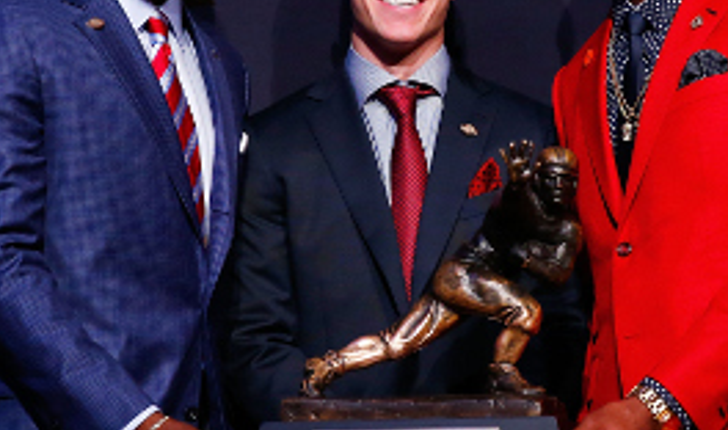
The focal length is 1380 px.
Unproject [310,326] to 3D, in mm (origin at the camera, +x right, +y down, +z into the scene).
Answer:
(-102, 213, 2639)

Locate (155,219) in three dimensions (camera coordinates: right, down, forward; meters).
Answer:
(-0.34, 0.01, 2.23)

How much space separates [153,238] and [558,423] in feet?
2.32

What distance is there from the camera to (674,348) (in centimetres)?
216

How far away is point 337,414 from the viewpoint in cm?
205

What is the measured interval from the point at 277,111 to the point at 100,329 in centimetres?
81

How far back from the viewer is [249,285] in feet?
8.60

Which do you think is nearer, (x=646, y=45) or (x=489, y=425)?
(x=489, y=425)

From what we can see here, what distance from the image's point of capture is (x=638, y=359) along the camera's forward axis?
219cm

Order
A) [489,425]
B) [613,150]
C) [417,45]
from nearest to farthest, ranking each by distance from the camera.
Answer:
[489,425] → [613,150] → [417,45]

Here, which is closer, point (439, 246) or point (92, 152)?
point (92, 152)

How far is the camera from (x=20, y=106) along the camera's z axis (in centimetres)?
216

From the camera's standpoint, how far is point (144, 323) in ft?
7.22

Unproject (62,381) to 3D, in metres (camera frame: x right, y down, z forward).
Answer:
(-0.44, 0.25, 2.04)

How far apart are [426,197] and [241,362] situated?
19.0 inches

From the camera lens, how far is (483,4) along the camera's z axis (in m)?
3.42

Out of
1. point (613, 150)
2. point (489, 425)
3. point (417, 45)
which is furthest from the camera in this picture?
point (417, 45)

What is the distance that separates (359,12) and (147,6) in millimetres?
544

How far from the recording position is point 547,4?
3413 mm

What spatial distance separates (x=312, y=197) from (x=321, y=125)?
0.17 m

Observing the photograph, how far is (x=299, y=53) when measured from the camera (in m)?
3.40

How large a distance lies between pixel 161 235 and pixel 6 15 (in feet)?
1.39
